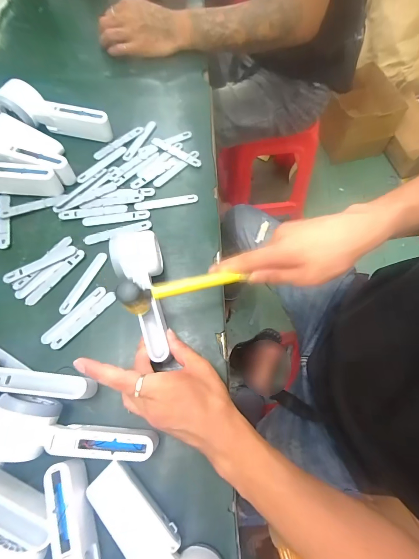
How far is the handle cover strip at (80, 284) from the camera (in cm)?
37.5
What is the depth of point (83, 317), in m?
0.353
